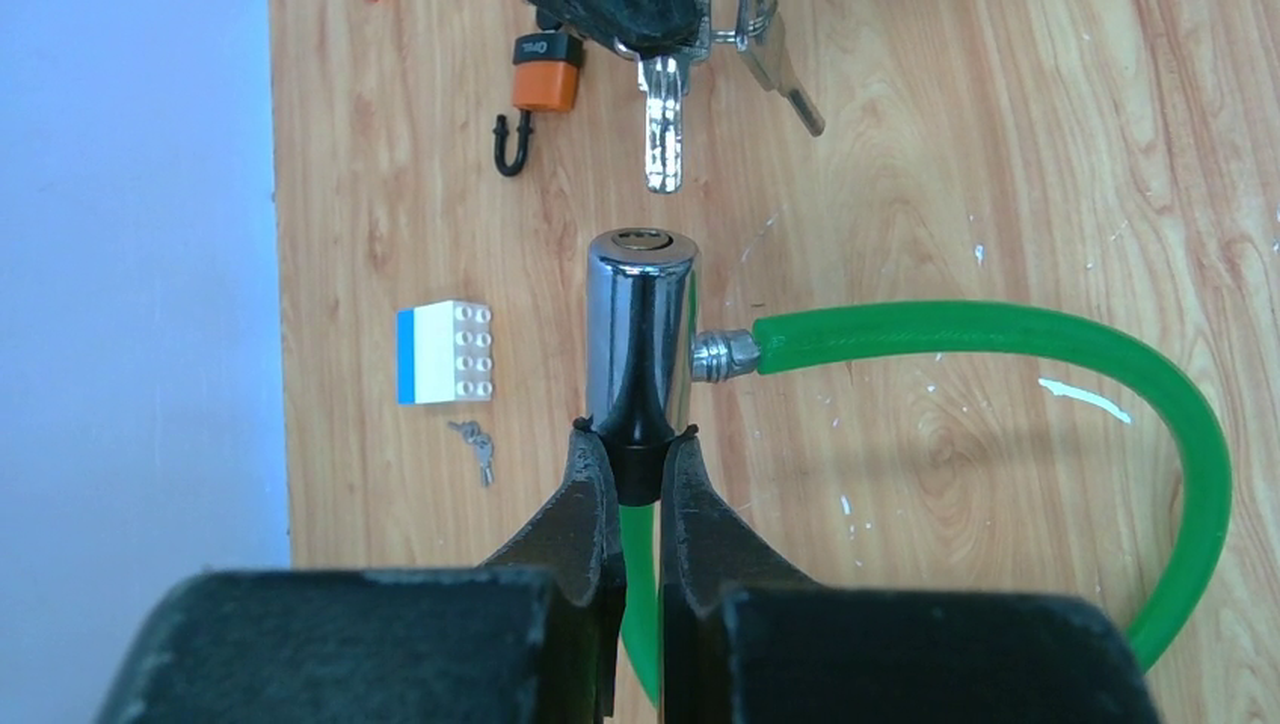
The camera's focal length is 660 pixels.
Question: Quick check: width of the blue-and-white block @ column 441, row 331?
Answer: Roughly 6 cm

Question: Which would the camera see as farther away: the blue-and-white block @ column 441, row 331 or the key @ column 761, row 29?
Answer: The blue-and-white block

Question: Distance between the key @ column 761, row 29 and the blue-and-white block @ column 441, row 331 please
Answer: Roughly 33 cm

